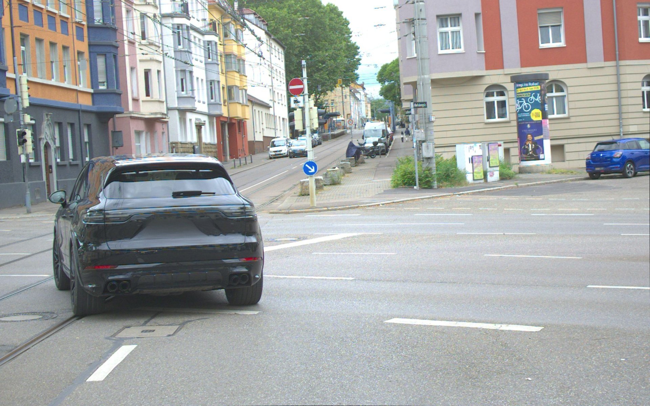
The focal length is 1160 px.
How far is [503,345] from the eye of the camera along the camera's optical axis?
9.68 meters

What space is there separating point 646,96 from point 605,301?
42973mm

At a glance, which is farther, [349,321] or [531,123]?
[531,123]

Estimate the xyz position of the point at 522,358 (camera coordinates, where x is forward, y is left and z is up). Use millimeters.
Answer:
(9173, -1578, -1256)

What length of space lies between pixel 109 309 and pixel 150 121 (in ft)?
190

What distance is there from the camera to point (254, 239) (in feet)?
36.9

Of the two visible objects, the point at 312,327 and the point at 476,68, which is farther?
the point at 476,68

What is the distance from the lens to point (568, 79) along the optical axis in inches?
2115

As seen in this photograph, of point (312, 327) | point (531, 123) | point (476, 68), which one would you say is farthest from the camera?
point (476, 68)

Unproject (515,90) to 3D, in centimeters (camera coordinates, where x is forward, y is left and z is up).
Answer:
(5394, -894, 501)

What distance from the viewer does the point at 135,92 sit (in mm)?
66311

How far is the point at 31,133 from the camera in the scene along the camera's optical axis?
138 ft

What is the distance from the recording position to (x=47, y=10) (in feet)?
166

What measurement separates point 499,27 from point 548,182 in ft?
49.5

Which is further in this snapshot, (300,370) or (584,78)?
(584,78)

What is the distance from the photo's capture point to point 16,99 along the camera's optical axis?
4257 cm

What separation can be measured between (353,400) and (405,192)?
92.9ft

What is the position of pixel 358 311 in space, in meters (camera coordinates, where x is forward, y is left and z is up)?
(11.96, -0.37, -1.15)

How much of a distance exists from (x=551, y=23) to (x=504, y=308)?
4396 centimetres

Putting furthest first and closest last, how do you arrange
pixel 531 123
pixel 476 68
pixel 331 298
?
pixel 476 68, pixel 531 123, pixel 331 298

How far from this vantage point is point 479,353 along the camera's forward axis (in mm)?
9399

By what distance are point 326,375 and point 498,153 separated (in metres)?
35.6

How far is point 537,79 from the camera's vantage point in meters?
49.2
